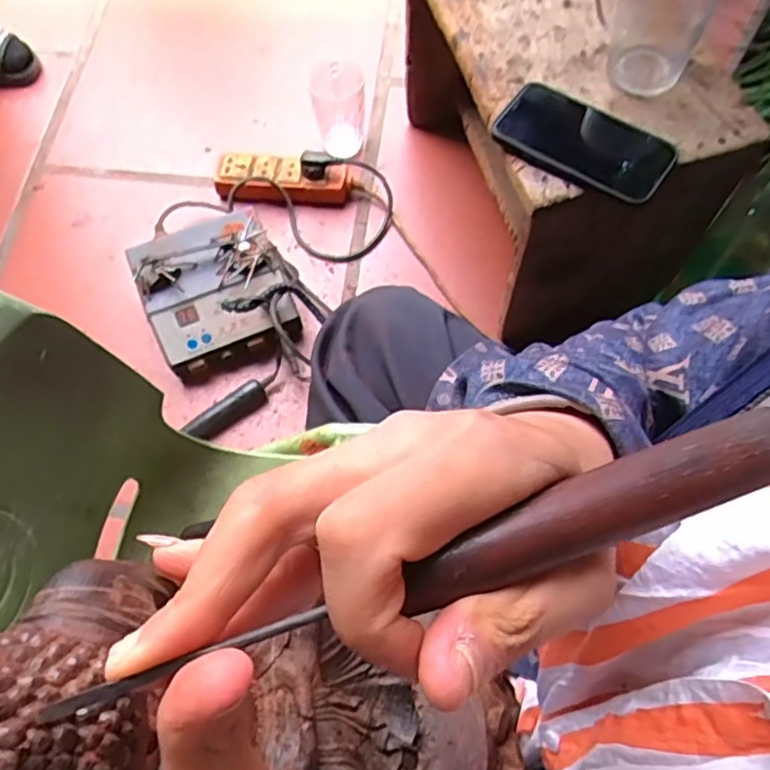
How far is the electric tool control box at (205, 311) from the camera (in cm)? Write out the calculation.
Opposite edges: (188, 226), (241, 365)
Physical size ≈ 18.8 cm
Size in pixels = sqrt((241 - 188)^2 + (365 - 226)^2) = 149 px
Focal length ≈ 650 px
Distance = focal length * physical size / size in pixels = 650 * 18.8 / 149 = 82.0 cm
